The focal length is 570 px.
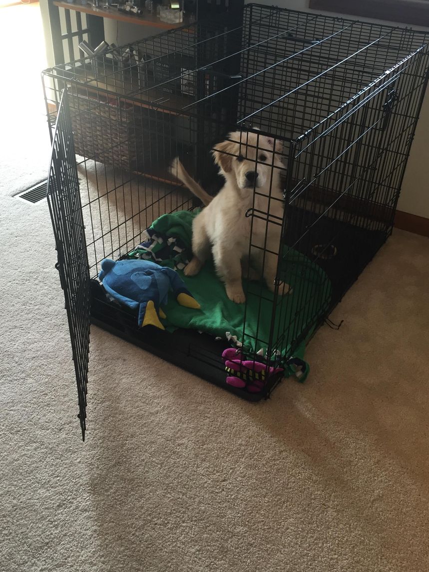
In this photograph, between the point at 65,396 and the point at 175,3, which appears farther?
the point at 175,3

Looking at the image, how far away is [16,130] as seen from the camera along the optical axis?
356cm

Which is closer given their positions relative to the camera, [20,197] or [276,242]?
[276,242]

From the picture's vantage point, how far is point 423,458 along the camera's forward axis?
5.62 ft

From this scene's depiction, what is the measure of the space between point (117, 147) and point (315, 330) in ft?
4.41

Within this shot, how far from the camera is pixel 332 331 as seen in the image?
2170 mm

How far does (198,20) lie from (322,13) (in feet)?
1.86

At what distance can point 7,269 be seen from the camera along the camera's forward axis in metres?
2.41

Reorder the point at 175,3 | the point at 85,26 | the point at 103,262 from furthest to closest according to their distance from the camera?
the point at 85,26, the point at 175,3, the point at 103,262

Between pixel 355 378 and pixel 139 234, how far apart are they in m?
1.21

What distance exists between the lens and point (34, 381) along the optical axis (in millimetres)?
1898

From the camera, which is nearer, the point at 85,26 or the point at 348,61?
the point at 348,61

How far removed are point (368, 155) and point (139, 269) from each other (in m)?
1.05

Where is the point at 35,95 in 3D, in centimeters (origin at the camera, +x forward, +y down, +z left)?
(408, -137, 129)

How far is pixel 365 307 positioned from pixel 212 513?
1.11 meters

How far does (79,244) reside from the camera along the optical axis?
1.86 meters

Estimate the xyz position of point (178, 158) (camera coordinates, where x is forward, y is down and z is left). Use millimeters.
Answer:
(2306, -520, 146)

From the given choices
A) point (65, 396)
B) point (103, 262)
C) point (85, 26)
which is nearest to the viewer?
point (65, 396)

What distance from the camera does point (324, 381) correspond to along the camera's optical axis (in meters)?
1.95

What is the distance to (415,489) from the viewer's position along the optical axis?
1622 millimetres

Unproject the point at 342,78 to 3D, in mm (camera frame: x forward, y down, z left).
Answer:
(2258, -828, -511)

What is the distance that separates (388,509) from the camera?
1568mm

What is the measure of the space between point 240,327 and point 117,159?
1221mm
